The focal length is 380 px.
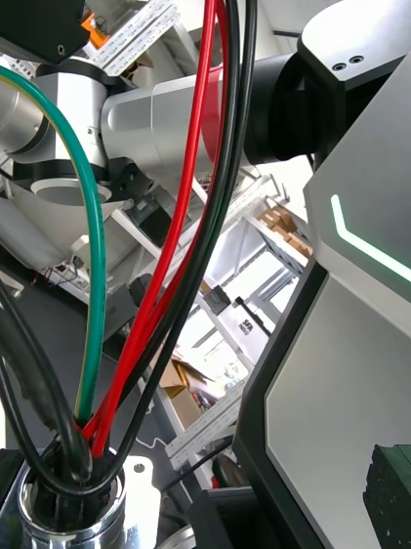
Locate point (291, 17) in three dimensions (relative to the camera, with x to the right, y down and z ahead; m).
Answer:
(0.642, -1.924, 2.891)

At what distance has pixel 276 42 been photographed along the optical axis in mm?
3121

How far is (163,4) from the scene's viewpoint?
2131mm

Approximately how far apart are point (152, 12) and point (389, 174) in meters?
2.42

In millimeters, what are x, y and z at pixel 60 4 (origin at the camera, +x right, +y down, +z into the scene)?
(-55, -102, 147)

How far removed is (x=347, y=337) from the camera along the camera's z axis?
0.625ft

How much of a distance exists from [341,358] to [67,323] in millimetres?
2550

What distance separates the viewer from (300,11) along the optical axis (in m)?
2.79

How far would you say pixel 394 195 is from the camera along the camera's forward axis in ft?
0.54

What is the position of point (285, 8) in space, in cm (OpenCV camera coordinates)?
(59.5, -197.8, 287.6)

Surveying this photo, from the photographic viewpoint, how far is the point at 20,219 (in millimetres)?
1912

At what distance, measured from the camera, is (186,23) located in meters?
2.48

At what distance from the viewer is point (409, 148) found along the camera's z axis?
0.539ft

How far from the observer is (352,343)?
187 mm
